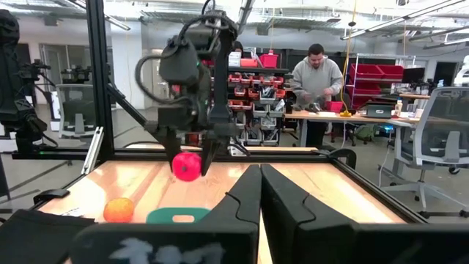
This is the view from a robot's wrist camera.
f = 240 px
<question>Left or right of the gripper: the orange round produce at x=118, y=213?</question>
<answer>left</answer>
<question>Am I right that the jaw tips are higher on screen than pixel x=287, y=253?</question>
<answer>yes</answer>
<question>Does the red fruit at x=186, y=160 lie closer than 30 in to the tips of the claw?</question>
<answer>yes</answer>
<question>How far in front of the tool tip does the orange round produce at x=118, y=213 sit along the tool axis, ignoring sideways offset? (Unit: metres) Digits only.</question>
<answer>0.243</answer>
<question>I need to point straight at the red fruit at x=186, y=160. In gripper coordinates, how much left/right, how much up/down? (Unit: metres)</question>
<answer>0.101 to the left / 0.145 down</answer>
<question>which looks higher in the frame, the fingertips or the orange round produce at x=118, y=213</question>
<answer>the fingertips</answer>
